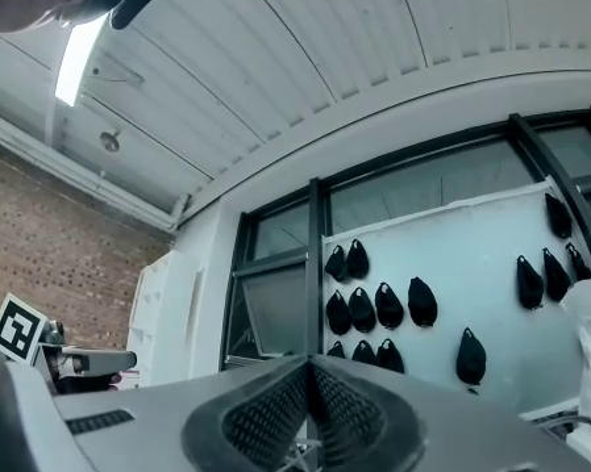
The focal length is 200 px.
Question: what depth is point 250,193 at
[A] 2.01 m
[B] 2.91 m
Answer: A

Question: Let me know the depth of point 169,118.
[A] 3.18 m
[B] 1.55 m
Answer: B

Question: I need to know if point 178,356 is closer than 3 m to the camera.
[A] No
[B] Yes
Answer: B

